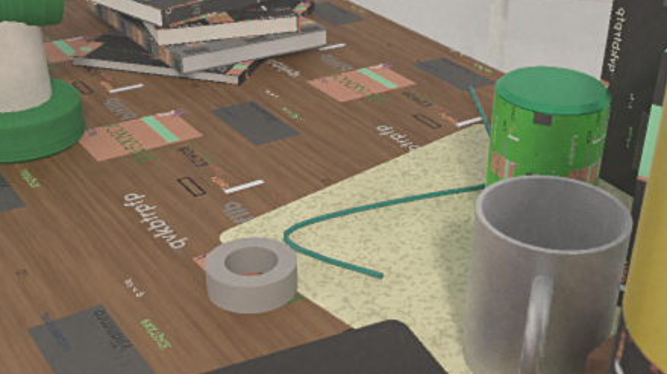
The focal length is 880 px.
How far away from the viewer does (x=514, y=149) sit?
0.54 m

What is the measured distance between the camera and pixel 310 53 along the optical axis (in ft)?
2.97

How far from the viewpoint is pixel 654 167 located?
237 millimetres

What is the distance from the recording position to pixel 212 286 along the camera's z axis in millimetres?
522

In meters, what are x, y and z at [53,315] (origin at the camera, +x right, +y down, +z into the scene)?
(-0.159, 0.074, 0.520)

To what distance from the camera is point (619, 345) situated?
0.26 meters

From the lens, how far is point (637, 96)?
0.61m

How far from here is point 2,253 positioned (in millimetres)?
578

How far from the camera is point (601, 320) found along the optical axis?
43.2 centimetres

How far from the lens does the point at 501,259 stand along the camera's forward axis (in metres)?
0.42
